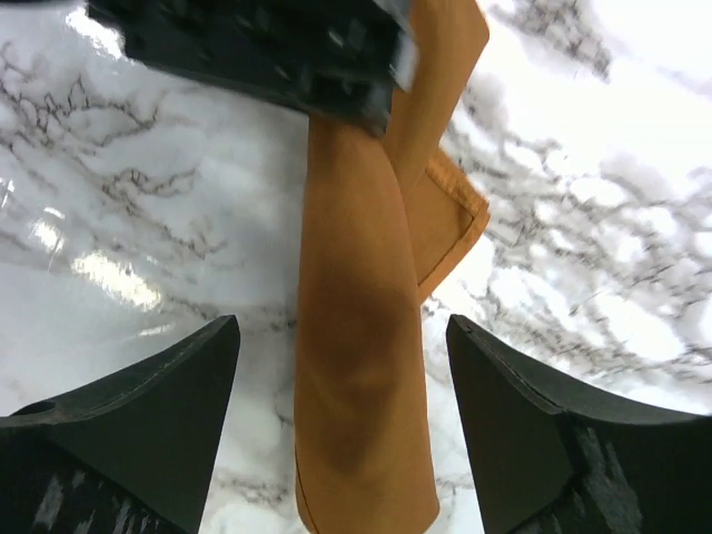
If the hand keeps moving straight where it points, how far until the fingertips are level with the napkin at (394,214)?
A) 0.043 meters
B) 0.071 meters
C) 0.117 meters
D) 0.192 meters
A)
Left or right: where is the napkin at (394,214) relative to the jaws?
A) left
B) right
B)
